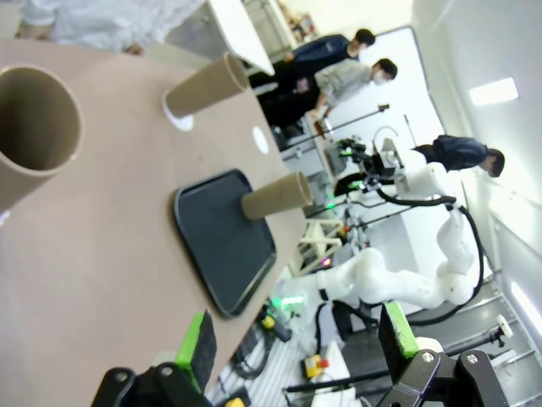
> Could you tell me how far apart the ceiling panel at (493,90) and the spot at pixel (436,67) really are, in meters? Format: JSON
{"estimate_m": 0.978}
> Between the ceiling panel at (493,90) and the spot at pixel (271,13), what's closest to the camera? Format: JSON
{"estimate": "ceiling panel at (493,90)"}
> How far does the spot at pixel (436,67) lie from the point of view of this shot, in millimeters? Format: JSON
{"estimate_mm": 2905}
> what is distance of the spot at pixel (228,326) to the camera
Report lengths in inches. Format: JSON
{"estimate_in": 21.3}
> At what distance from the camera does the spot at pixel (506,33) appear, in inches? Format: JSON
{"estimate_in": 61.2}
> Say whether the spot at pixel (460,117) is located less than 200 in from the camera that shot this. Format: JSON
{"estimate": true}
